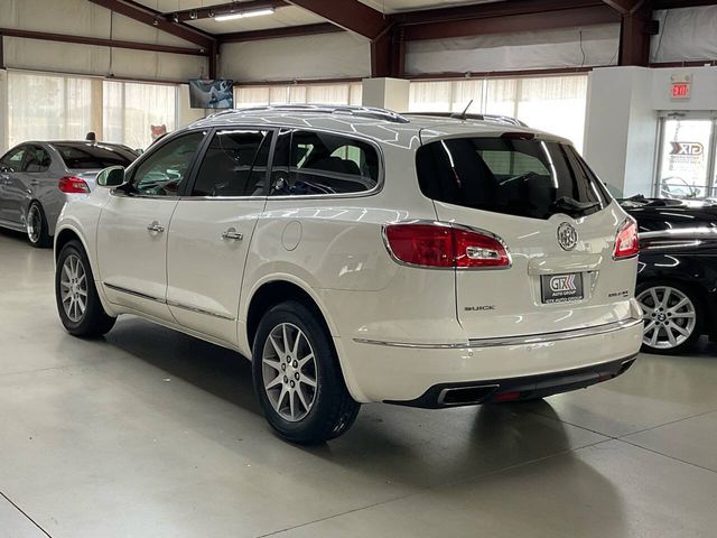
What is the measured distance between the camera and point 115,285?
5.47 m

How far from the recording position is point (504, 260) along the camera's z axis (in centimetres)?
364

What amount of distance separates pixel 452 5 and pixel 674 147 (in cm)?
503

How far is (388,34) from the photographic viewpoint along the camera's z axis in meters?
17.7

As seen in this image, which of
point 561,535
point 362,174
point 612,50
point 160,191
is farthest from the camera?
point 612,50

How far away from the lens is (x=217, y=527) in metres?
3.28

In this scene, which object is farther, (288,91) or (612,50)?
(288,91)

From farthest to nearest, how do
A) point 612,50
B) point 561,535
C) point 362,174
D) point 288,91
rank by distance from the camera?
point 288,91 > point 612,50 > point 362,174 > point 561,535

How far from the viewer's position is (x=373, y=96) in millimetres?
17391

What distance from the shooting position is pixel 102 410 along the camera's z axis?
180 inches

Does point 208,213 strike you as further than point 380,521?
Yes

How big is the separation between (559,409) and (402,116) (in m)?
1.86

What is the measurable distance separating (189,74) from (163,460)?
2047 centimetres

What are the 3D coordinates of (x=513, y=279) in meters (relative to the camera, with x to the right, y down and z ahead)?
(0.65, 0.04, 3.68)

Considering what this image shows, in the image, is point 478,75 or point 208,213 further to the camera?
point 478,75

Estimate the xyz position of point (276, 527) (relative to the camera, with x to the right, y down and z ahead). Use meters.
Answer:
(-0.31, 0.97, 3.29)

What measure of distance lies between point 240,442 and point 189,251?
44.6 inches

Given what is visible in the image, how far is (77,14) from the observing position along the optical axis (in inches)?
819

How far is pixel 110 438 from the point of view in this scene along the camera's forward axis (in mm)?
4168

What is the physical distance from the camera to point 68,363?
5.46 m

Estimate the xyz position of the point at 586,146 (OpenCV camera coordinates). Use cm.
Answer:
(371, -200, 1424)

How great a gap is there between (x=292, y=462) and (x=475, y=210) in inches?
55.2

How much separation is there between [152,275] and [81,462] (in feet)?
4.87
